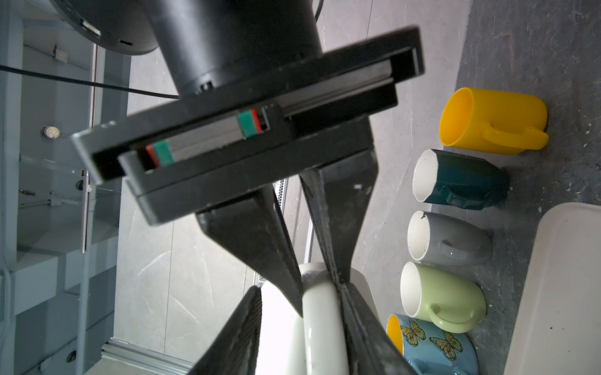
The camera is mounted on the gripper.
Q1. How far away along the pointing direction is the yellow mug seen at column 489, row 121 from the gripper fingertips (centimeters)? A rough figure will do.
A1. ~21 cm.

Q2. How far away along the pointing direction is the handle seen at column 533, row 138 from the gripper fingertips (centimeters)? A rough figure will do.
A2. ~18 cm.

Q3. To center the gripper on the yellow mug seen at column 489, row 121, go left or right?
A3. Right.

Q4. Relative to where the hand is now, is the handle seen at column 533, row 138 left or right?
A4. Right.

